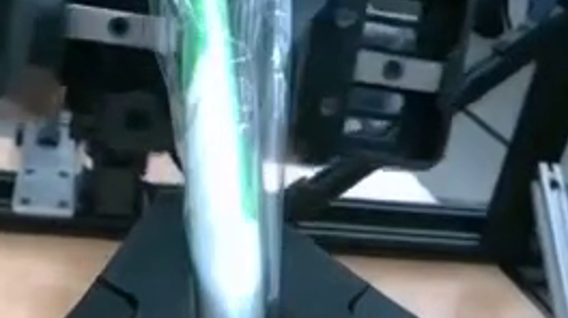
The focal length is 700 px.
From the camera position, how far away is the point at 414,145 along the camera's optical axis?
0.228 meters

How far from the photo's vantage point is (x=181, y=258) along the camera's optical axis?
0.276 ft

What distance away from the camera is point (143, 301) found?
7.1 cm

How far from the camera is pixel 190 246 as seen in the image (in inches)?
3.45

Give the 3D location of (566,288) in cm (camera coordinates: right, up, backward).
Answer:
(22.2, -10.3, -62.2)

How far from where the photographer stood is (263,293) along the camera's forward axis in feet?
0.267

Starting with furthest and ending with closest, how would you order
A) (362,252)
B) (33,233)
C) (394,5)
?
1. (362,252)
2. (33,233)
3. (394,5)

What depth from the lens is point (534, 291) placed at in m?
0.657

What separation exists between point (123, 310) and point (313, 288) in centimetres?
2.1

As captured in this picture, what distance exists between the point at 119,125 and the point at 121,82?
0.051 feet

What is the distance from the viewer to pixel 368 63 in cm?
21.3

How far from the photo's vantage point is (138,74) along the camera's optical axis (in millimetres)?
207

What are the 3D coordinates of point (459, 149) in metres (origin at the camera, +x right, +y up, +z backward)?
(0.759, 0.051, -3.322)

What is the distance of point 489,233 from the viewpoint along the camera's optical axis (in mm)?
683

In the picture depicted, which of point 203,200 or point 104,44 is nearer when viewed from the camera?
point 203,200

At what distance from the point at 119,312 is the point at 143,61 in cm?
14.5

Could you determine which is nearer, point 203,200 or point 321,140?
point 203,200

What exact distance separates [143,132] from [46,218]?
14.51 inches

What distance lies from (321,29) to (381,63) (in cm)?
2.9

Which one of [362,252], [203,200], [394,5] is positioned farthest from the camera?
[362,252]

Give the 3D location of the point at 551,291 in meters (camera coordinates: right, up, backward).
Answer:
(0.214, -0.107, -0.635)

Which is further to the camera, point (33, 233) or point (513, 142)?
point (513, 142)

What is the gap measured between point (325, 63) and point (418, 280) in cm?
47.2
